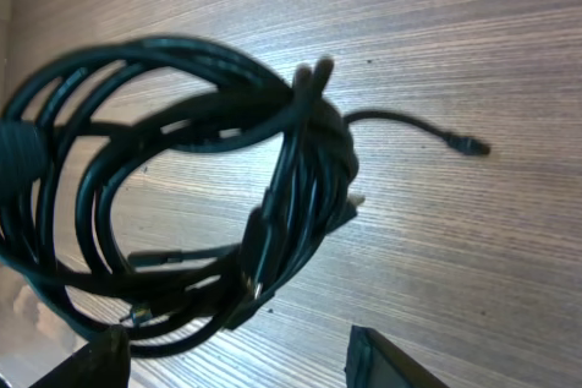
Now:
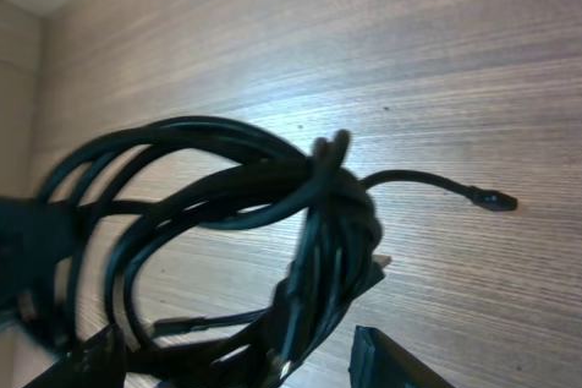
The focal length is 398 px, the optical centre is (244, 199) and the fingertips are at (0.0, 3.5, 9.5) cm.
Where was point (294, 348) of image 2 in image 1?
[265, 272]
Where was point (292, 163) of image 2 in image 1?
[272, 88]
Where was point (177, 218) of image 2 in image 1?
[153, 139]
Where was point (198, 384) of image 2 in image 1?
[172, 307]
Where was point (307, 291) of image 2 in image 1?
[282, 217]
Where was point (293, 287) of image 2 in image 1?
[268, 211]
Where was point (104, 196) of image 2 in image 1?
[79, 115]
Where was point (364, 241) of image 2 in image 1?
[340, 174]
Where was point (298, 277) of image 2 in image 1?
[274, 201]
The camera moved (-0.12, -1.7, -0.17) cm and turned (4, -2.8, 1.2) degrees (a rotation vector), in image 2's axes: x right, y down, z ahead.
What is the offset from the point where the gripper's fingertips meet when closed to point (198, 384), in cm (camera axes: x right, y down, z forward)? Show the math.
Same point in image 1: (172, 307)
Lens distortion: small
With the camera's turn undone = (172, 307) rotated by (-4, 2.8, -1.2) degrees = (193, 338)
Disparity in y = 338 - 384 = -46 px
Pixels from centre = 338 - 199 = 139 px
Depth = (focal length * move down - pixels from centre * move ahead) / disparity = (398 * (-1.7) - 139 * (-0.17)) / (-46) = (-676.6 - (-23.63)) / (-46) = -652.97 / (-46) = 14.2 cm
Right of the camera = (x - centre x) * depth / focal length = (198 - 244) * 14.2 / 398 = -1.6 cm
Down from the camera = (y - centre y) * depth / focal length = (384 - 199) * 14.2 / 398 = 6.6 cm
From the fingertips = (right, down, depth) - fingertips = (-1.6, 6.6, 14.2) - (0.0, 3.5, 9.5) = (-1.6, 3.1, 4.7) cm
Would closing now pinch that exact spot? no
